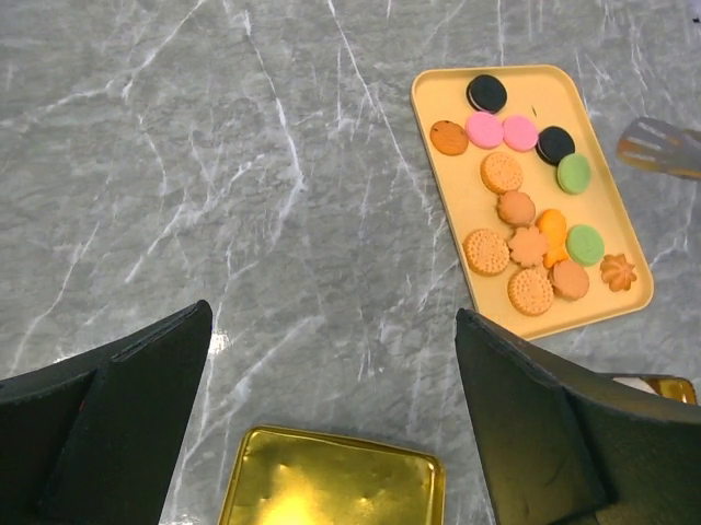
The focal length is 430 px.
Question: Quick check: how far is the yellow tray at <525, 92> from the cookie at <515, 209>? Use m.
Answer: 0.169 metres

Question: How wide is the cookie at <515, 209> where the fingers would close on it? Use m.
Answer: 0.041 metres

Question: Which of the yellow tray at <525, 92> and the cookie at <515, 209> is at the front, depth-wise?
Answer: The cookie

